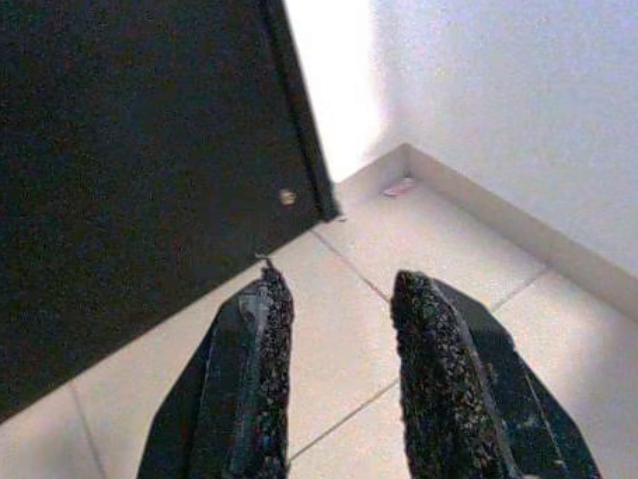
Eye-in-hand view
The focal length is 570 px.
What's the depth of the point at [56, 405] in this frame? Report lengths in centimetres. Roughly 106.4 centimetres.
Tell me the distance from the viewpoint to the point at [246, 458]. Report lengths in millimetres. Maybe 71 millimetres.
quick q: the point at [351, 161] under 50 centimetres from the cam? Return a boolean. false
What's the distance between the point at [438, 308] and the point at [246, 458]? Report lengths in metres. About 0.040 metres, straight-line.
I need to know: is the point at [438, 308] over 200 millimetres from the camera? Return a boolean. false
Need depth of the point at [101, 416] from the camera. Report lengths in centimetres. About 101.9 centimetres.
